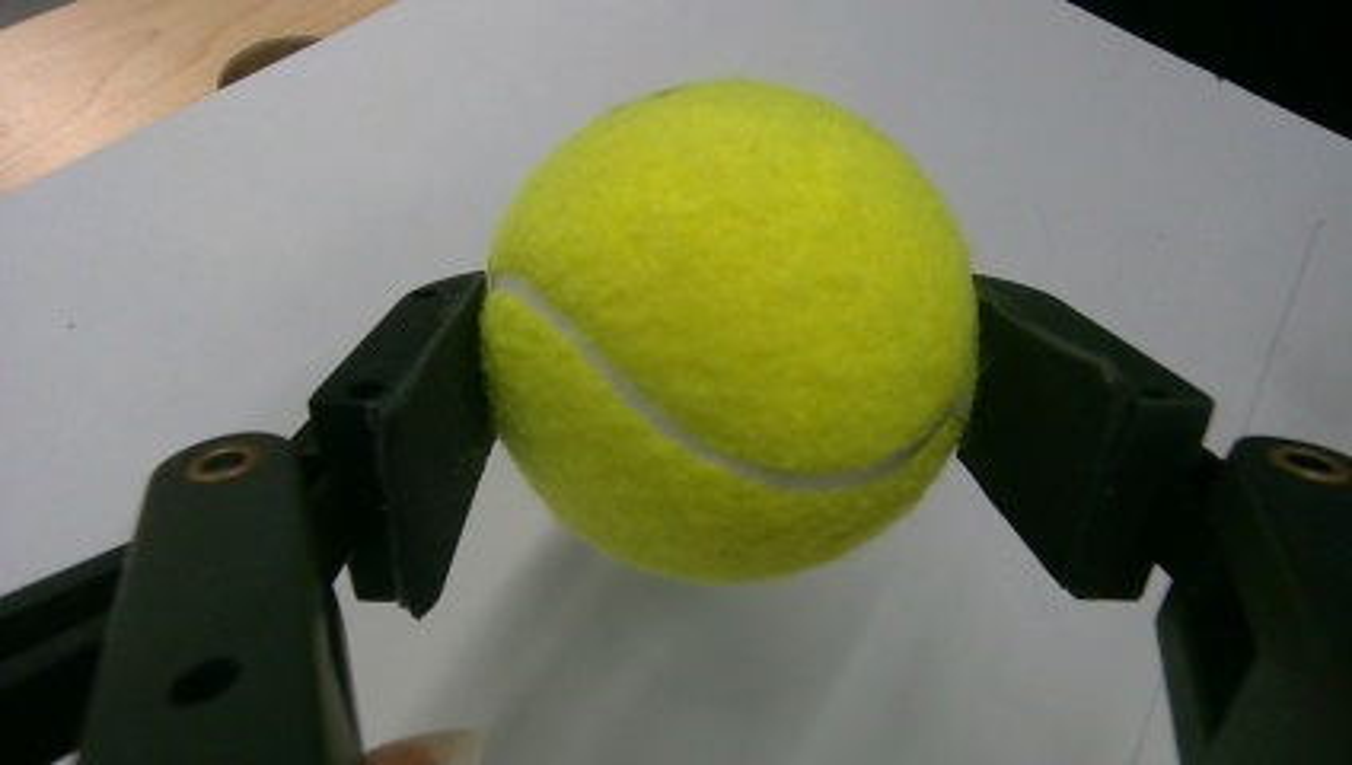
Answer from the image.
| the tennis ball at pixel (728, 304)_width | 2.6 in |
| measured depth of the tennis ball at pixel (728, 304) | 3.1 in |
